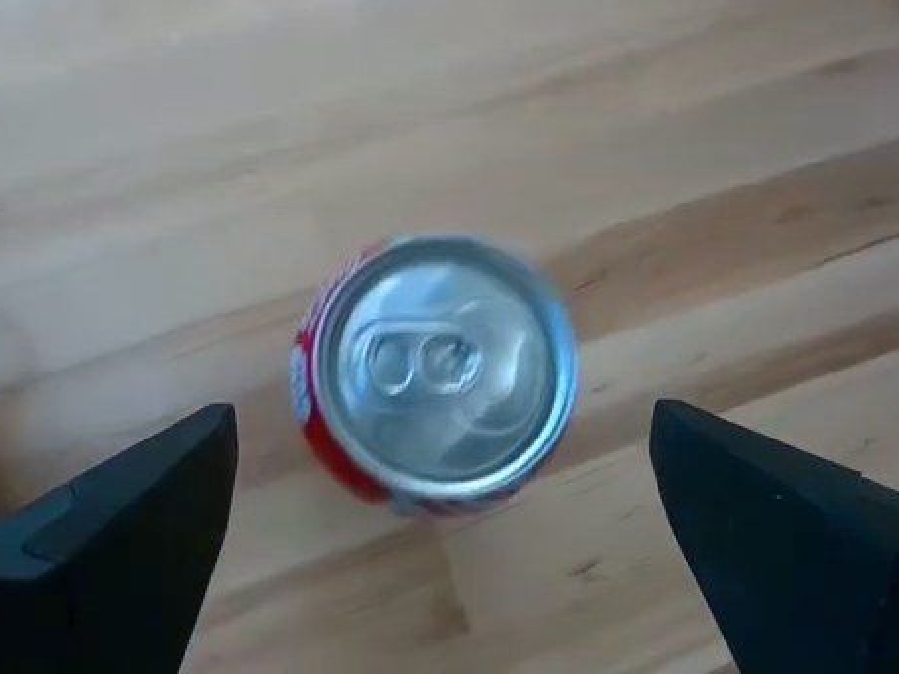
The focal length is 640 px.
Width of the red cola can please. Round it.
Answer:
6 centimeters
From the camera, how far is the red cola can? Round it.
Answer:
13 centimeters
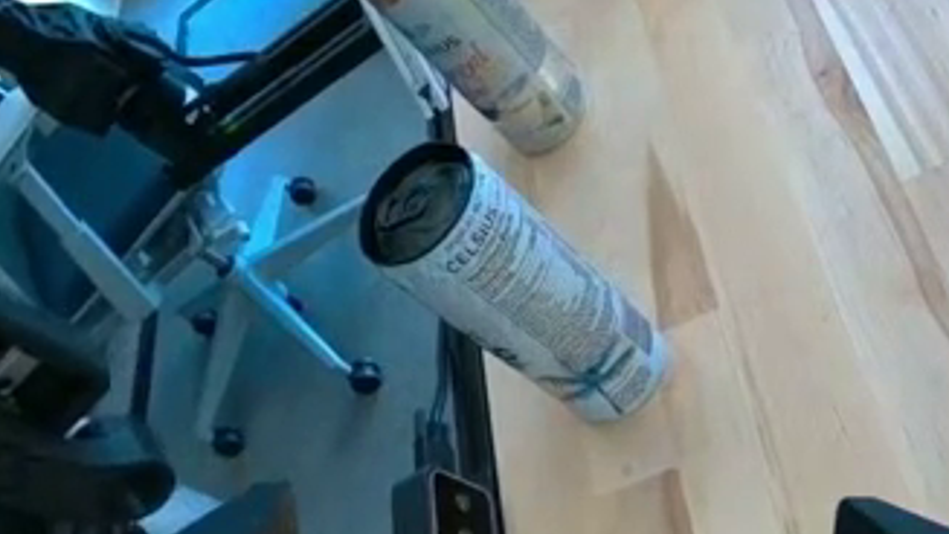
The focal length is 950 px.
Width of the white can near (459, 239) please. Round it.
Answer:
5 centimeters
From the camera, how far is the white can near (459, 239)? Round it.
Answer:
34 centimeters
